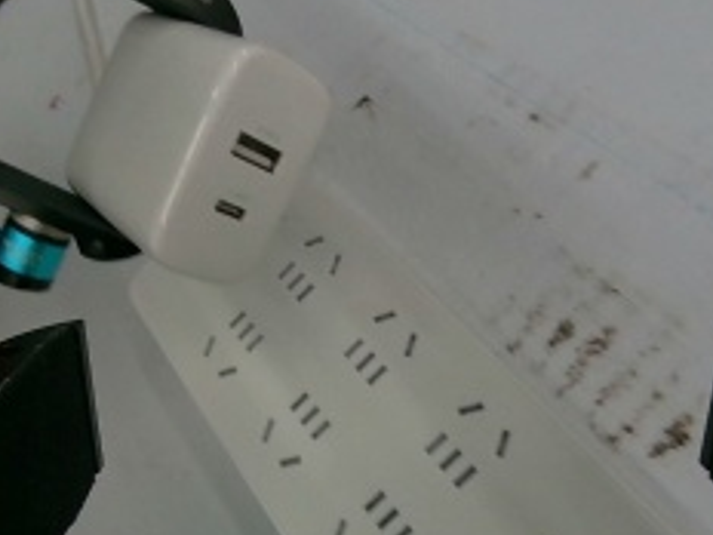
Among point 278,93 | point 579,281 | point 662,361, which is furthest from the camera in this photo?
point 579,281

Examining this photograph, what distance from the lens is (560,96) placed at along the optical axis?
0.257 meters

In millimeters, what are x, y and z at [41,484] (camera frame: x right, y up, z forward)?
(-40, -27, 81)

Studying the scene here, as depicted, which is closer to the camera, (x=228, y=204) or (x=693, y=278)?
(x=228, y=204)

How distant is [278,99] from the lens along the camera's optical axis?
132 millimetres

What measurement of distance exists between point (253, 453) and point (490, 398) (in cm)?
8.0

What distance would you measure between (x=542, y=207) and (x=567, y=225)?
1.2 cm

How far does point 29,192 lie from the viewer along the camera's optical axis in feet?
0.488

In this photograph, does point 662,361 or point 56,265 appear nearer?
point 56,265

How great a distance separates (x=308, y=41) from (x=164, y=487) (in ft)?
0.700

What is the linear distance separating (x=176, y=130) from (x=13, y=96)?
344mm

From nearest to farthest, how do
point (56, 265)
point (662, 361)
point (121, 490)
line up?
1. point (56, 265)
2. point (662, 361)
3. point (121, 490)

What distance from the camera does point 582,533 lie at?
0.169m

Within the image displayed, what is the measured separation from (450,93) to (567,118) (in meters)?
0.050

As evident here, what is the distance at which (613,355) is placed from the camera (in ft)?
0.694

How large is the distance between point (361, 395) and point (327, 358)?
0.018m

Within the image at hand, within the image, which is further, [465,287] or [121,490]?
[121,490]

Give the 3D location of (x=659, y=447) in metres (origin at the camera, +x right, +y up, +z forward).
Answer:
(0.088, -0.053, 0.196)

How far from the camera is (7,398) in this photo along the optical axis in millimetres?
74

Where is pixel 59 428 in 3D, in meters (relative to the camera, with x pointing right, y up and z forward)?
(-0.040, -0.022, 0.086)

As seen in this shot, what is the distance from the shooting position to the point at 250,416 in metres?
0.223

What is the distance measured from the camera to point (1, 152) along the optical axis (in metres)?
0.397

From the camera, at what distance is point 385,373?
0.209 meters
